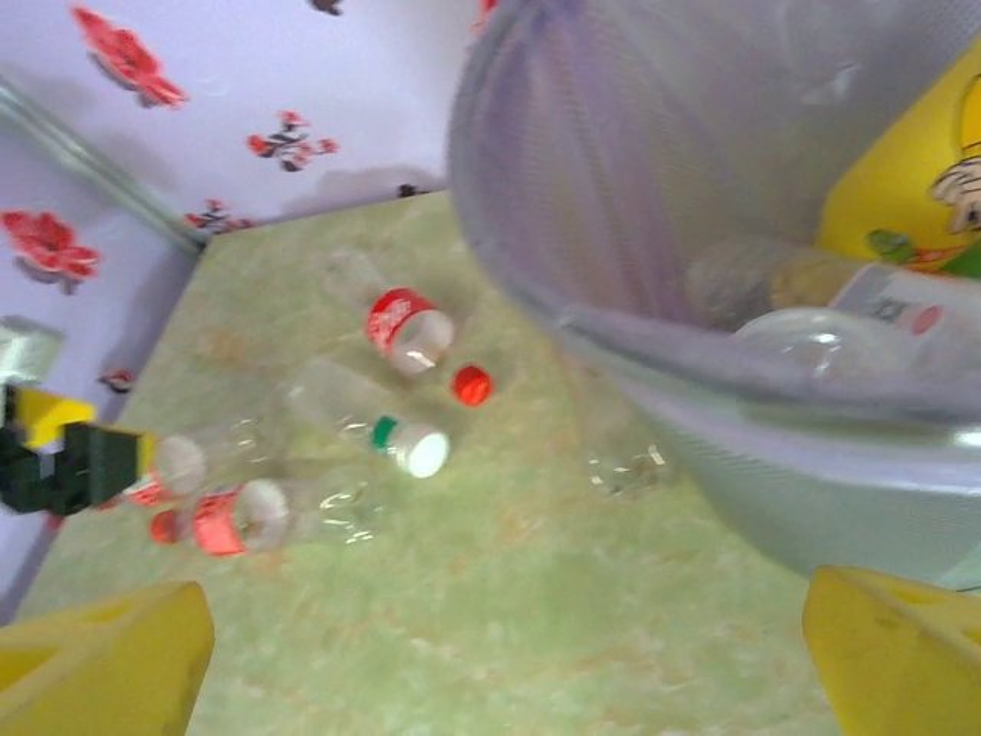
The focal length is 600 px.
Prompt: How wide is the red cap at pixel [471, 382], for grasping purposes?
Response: It's about 3.0 cm across.

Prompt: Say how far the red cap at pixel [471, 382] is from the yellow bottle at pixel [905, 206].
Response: It's about 29.4 cm.

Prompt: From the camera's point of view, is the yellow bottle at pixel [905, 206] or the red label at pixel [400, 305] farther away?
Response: the red label

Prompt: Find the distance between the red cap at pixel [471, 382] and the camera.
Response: 46.1 cm or so.

